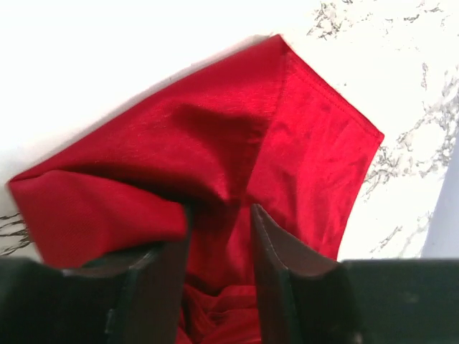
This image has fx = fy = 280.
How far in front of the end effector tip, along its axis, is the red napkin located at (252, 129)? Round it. 4 centimeters
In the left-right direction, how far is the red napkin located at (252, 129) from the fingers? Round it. 2 centimeters right
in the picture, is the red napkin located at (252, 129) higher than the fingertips yes
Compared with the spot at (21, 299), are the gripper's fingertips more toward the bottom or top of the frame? top
